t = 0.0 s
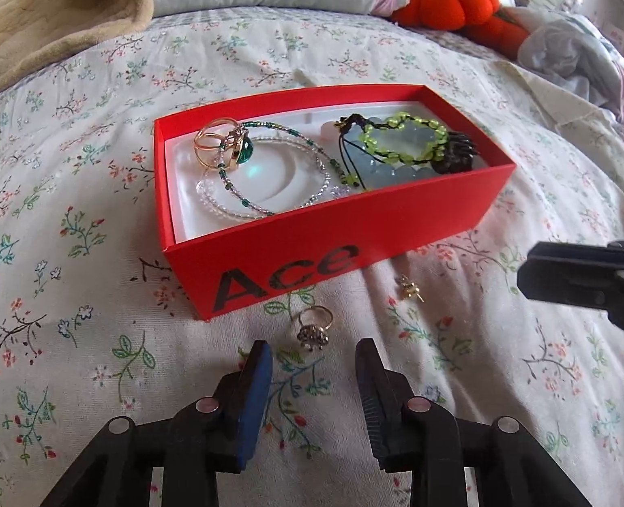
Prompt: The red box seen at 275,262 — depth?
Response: ~118 mm

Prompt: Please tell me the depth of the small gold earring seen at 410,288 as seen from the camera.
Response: ~154 mm

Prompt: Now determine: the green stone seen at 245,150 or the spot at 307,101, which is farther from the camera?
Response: The spot at 307,101

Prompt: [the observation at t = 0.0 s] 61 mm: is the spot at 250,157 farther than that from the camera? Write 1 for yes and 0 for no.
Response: 1

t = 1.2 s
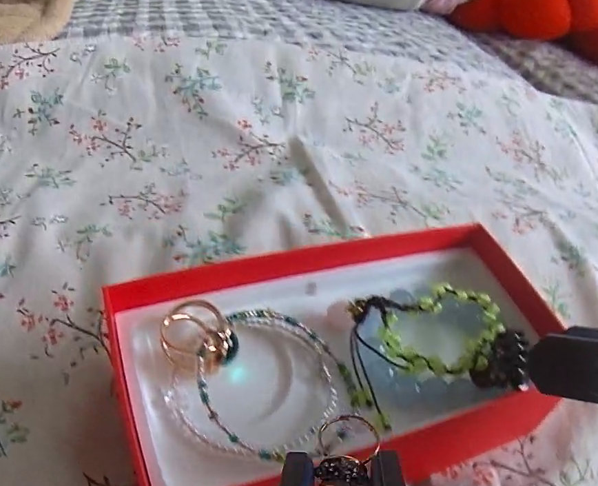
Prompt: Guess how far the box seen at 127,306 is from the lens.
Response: ~192 mm

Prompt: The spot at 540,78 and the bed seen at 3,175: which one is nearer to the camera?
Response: The bed seen at 3,175

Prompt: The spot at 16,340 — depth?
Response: ~217 mm

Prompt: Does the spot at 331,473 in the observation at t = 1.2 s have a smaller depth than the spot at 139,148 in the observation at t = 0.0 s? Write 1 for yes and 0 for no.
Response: 1

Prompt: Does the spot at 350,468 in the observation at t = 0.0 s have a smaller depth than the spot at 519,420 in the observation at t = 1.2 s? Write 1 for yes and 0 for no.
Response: 1

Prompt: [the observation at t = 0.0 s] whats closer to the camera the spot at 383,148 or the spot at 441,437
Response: The spot at 441,437

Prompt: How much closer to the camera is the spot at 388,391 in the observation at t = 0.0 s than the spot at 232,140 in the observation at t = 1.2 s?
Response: 316 mm

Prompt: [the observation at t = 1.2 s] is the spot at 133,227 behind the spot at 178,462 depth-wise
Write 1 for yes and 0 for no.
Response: 1

